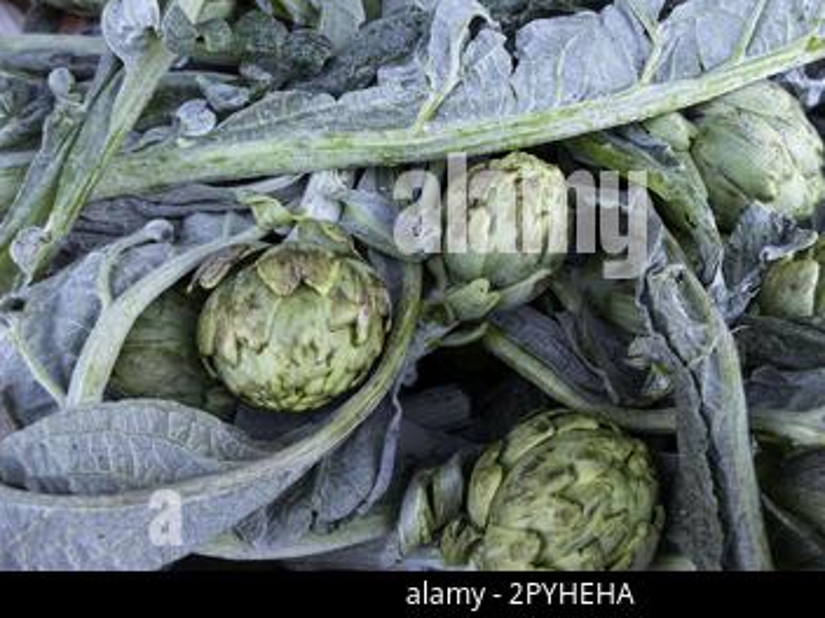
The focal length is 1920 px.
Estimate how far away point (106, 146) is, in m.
0.842
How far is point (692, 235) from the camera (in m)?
0.873
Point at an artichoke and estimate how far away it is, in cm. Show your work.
Location: (558, 499)
Endpoints: (448, 525), (657, 481)
Span in pixels = √((657 - 448)² + (525 - 481)²) = 214 px
Actual span ≈ 9.0 cm
Distance = focal length × actual span / span in pixels = 1920 × 9.0 / 214 = 80.7 cm
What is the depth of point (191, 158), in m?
0.860
